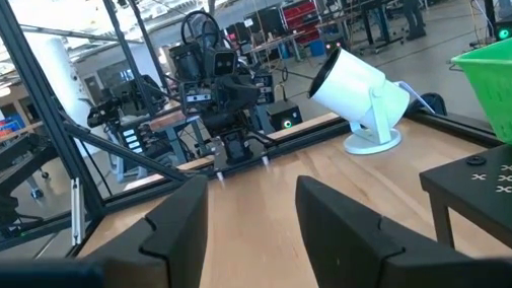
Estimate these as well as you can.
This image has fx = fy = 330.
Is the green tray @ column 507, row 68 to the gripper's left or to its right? That's right.
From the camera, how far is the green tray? It's roughly 0.167 m from the lens.
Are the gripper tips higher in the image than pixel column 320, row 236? Yes.
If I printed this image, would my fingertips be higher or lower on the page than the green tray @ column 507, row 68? The fingertips are lower in the image.
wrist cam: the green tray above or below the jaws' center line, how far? That's 0.028 m up, gripper frame.
